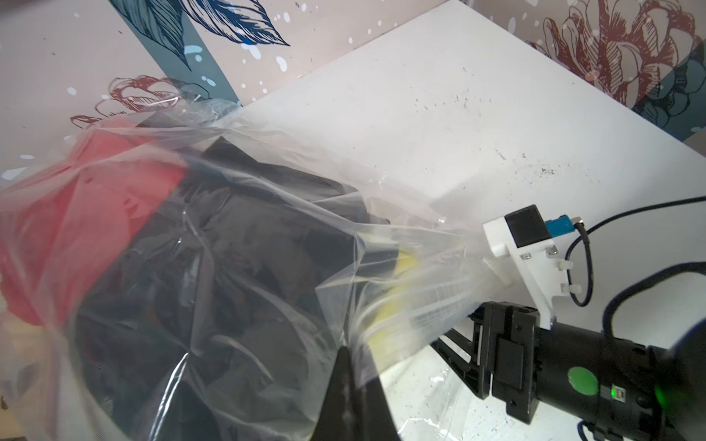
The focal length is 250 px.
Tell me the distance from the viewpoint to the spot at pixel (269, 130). ~0.467 meters.
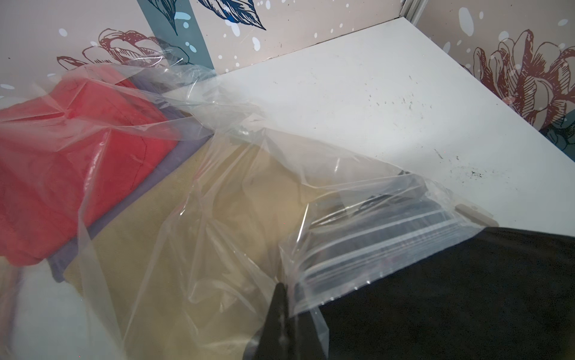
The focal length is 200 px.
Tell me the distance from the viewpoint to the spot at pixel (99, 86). ~0.299 meters.
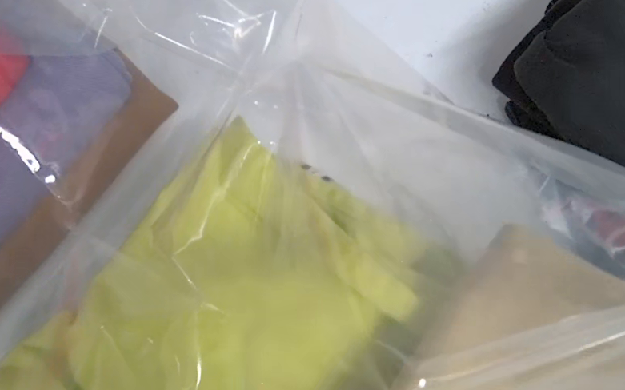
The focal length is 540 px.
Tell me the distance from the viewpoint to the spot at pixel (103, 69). ~0.265 meters.
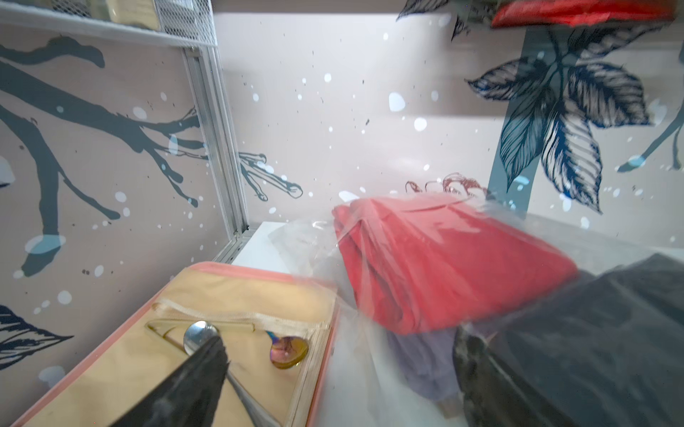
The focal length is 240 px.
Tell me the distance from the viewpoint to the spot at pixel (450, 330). ~0.231 meters.
